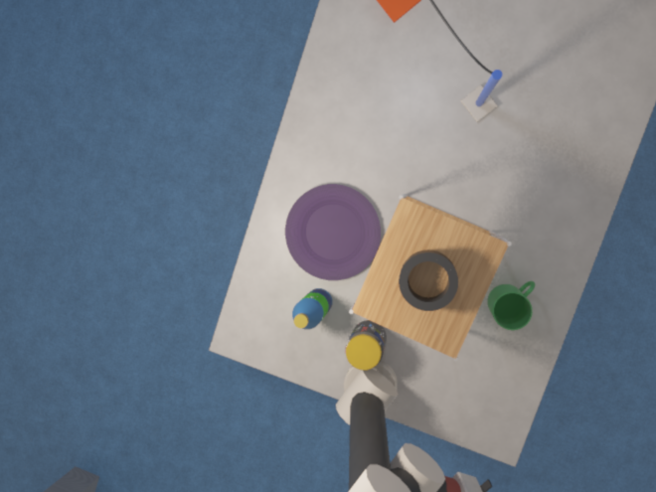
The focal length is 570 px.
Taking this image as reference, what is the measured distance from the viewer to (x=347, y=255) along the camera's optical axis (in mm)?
1419

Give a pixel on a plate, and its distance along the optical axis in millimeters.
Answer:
(332, 232), 1420 millimeters

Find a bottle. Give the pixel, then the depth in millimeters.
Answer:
(312, 308), 1275 millimeters

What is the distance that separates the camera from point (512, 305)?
1.364 m

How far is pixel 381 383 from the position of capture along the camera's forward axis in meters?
1.316

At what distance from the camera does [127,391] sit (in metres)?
2.349

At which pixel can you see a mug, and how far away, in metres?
[511, 305], 1.365 metres

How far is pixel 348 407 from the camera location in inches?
51.16

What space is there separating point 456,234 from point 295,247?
476 millimetres

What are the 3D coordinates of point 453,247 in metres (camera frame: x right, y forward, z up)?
(0.240, 1.085, -0.004)

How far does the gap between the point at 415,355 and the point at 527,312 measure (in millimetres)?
291

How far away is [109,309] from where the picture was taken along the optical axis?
2328 millimetres

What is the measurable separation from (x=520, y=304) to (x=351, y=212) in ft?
1.519

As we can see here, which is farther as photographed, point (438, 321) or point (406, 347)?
point (406, 347)

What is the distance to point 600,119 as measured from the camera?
1.293 meters

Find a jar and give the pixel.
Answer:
[366, 345]

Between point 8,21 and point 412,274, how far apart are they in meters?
2.069

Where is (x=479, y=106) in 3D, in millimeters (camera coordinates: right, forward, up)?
(356, 1321, 326)

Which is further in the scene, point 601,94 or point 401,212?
point 601,94

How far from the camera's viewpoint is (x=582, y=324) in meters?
2.028
